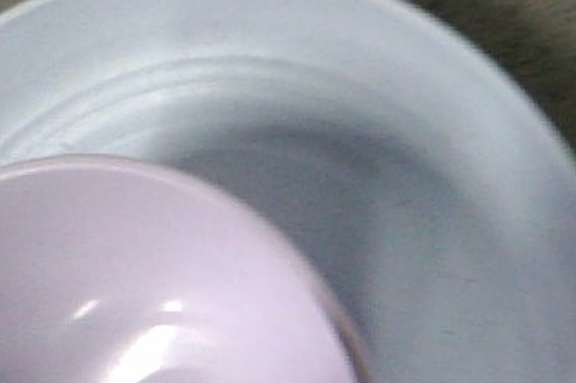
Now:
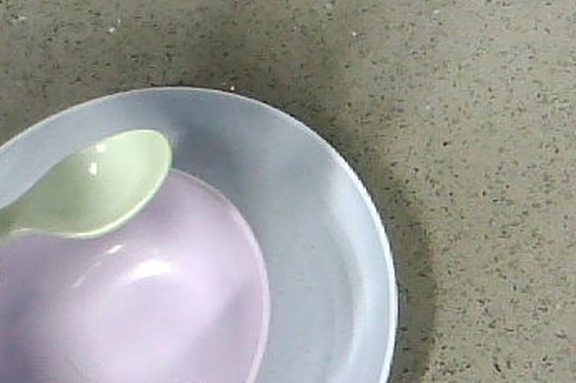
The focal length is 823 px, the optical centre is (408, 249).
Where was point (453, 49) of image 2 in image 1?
out of view
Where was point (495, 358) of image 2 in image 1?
out of view
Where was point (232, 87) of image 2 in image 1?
out of view
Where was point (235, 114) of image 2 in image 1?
[327, 14]
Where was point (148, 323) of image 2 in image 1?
out of view
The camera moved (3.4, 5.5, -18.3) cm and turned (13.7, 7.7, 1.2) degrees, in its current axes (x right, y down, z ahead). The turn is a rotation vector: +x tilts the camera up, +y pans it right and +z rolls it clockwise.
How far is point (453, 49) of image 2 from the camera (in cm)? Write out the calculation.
Match in image 1: out of view, so can't triangulate
Depth ~ 41.5 cm
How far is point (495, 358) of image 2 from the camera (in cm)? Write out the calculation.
Match in image 1: out of view, so can't triangulate
Depth ~ 34.4 cm
